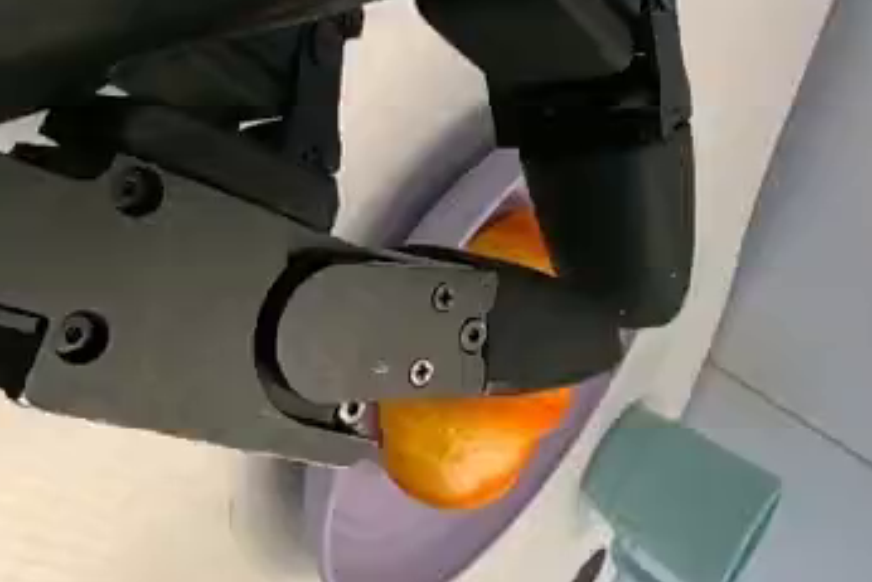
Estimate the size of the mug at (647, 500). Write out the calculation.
Actual size ≈ 9.6 cm
Edges: (589, 468), (749, 557)
Size in pixels = sqrt((749 - 589)^2 + (557 - 468)^2) = 183 px
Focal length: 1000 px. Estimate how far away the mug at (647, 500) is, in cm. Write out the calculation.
Depth = focal length * actual size / size in pixels = 1000 * 9.6 / 183 = 52.5 cm
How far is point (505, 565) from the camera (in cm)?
50.6
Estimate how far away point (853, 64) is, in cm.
56.7
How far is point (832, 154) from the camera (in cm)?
58.1
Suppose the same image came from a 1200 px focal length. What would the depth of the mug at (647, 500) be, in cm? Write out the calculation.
Depth = focal length * actual size / size in pixels = 1200 * 9.6 / 183 = 63.0 cm
